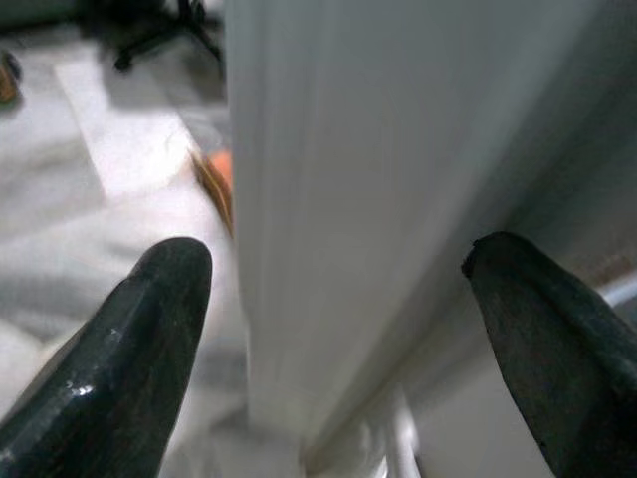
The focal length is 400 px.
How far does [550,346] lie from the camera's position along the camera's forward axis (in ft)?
0.23

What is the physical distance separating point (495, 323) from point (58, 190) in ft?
3.81

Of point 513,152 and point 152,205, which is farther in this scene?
point 152,205

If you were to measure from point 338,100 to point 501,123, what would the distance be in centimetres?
3.3

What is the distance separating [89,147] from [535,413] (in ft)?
4.15

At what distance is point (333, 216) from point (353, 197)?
0.01 meters

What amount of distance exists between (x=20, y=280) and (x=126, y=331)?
3.331ft

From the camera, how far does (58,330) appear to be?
2.679 ft

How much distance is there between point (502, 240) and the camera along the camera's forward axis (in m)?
0.09

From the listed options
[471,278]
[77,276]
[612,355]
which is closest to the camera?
[612,355]

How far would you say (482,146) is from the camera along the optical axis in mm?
80

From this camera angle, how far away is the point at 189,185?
106.0cm

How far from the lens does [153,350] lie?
0.07 meters

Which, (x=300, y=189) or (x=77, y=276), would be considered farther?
(x=77, y=276)

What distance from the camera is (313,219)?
0.380ft

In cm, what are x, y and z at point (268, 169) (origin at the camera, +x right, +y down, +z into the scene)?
(-1.3, -1.8, 10.8)

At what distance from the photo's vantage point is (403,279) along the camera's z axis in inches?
4.66

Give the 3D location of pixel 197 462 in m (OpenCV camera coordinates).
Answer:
(-0.213, 0.404, 0.712)

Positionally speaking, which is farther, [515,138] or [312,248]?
[312,248]

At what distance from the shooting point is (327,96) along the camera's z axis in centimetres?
8.6

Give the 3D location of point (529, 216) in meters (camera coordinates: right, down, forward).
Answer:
(0.048, -0.004, 0.090)

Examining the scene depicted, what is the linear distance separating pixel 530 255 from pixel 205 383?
81.1 cm

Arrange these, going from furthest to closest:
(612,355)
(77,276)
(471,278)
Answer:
(77,276) > (471,278) > (612,355)
